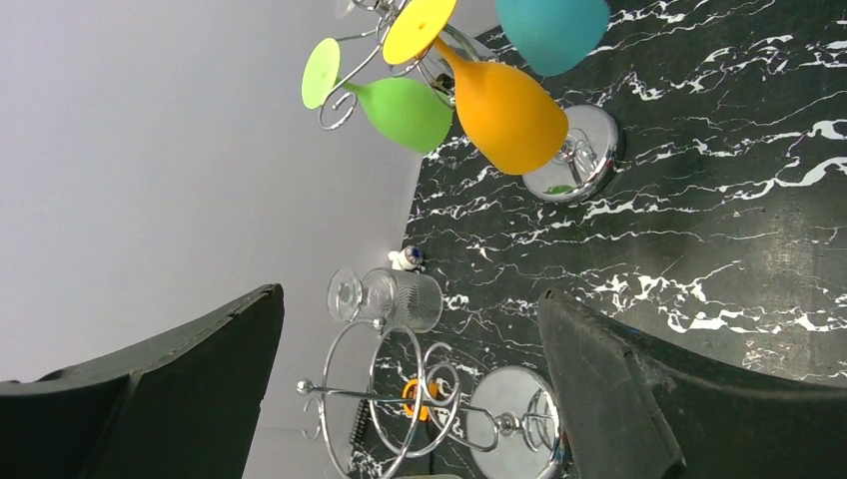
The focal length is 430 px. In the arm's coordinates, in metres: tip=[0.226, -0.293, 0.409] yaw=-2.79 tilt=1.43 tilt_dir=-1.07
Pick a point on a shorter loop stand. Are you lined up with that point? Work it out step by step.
Shorter loop stand: at (512, 394)
Where the gripper would land if lowered straight down: (727, 403)
Gap right in the picture ≈ -0.222 m
Gap up in the picture ≈ 0.031 m
Picture right, in the arm's axes = (cos(yaw), sin(yaw)) = (cos(-2.79), sin(-2.79)) = (-0.939, -0.344)
Picture up, in the arm's axes = (-sin(yaw), cos(yaw)) = (0.344, -0.939)
Move = gap right × picture right + gap up × picture up = -0.222 × (-0.939, -0.344) + 0.031 × (0.344, -0.939) = (0.219, 0.047) m
Target = tip + move = (0.226, -0.293) + (0.219, 0.047) = (0.445, -0.246) m
Distance to move = √(0.219² + 0.047²) = 0.224 m
Lined up (within 0.02 m)? 0.224 ≥ 0.02, so no
